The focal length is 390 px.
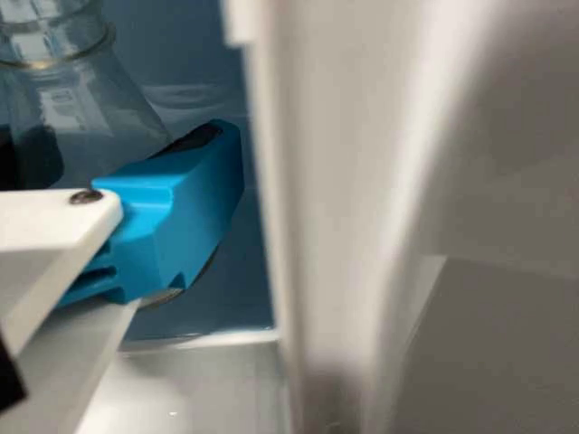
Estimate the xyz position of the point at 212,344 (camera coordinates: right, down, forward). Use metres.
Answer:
(-0.037, 0.064, 0.199)

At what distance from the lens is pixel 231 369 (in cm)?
18.8

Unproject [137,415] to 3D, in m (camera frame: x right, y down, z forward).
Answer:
(-0.065, 0.088, 0.176)

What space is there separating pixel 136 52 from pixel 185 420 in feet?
0.652

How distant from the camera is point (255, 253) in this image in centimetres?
24.1

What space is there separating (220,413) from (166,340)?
0.161 ft

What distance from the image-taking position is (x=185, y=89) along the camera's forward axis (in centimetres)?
24.5

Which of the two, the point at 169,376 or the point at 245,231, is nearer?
the point at 169,376

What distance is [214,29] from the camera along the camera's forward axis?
0.229 meters

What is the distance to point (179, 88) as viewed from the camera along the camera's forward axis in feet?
0.801

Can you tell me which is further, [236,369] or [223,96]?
[223,96]

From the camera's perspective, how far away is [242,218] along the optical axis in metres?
0.265

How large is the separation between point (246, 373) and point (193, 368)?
0.026m

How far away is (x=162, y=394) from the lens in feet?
0.599

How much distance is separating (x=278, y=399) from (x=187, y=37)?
200 millimetres

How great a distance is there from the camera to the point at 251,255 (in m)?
0.240
